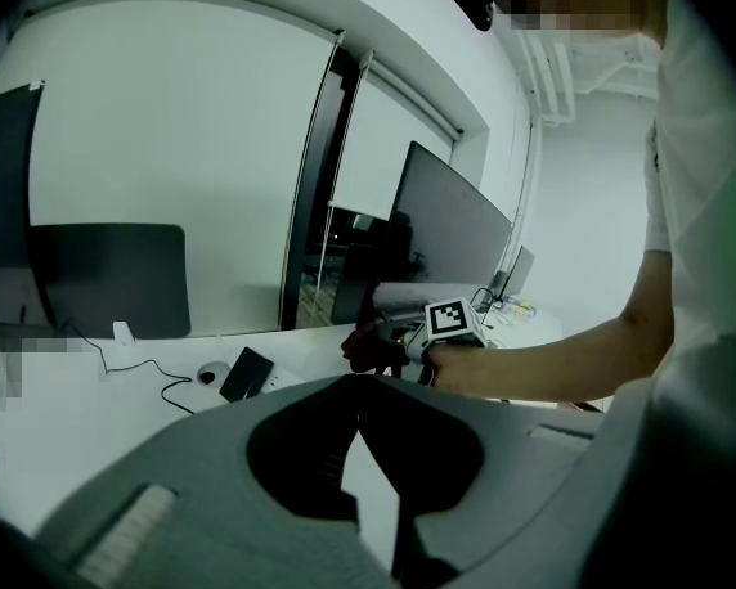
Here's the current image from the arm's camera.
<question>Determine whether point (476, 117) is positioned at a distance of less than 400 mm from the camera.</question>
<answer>no</answer>
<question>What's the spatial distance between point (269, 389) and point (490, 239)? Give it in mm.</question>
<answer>about 712 mm</answer>
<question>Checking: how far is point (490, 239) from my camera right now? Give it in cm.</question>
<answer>about 56.5 cm</answer>
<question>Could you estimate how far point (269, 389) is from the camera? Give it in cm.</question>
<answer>about 28.6 cm</answer>
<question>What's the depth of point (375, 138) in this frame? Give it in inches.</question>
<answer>about 25.7 in</answer>
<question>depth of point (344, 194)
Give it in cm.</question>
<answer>about 68.5 cm</answer>
